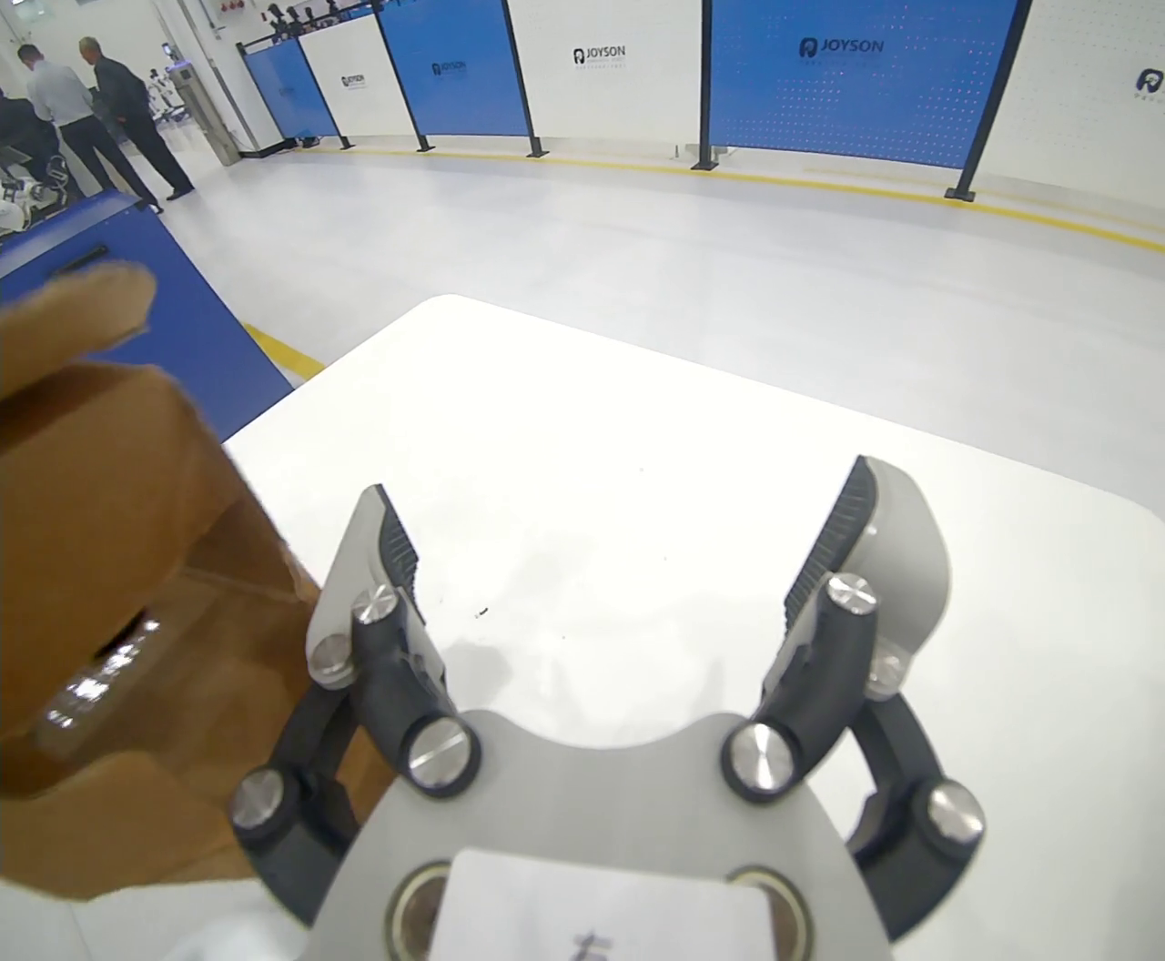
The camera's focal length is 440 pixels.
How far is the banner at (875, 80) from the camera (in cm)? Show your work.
Real size ≈ 141.4 cm
Opposite edges: (712, 76), (990, 84)
Size in pixels = √((990 − 712)² + (84 − 76)²) = 278 px
Distance = focal length × real size / size in pixels = 440 × 141.4 / 278 = 223.8 cm
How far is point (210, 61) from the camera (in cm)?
381.7
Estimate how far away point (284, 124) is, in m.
4.520
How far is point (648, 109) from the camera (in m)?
2.859
